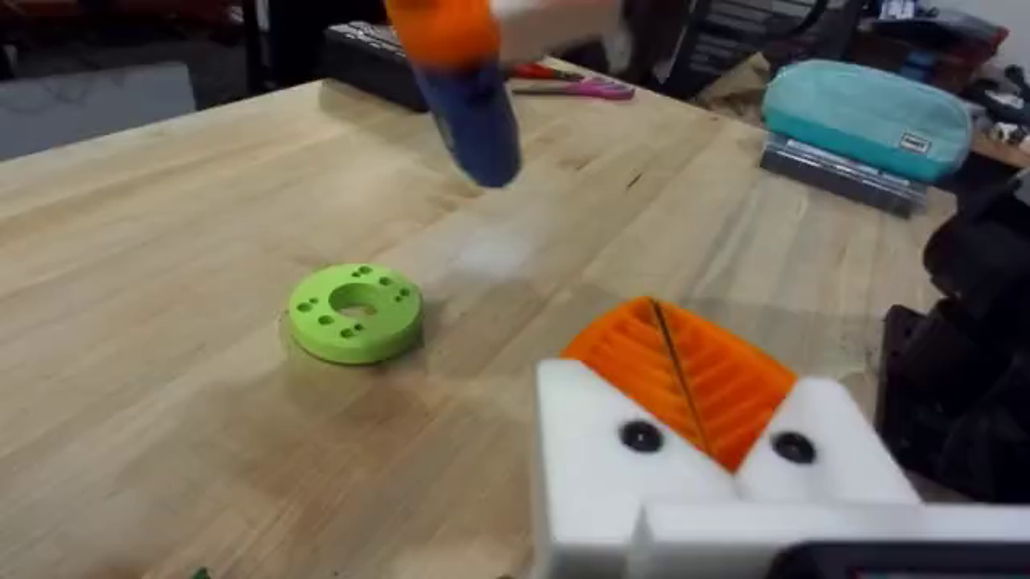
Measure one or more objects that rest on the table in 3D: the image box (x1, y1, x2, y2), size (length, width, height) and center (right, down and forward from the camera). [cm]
1. green plastic ring: [288, 264, 422, 363]; [8.4, 8.0, 2.1]; [-10.7, 2.0, 39.8] cm

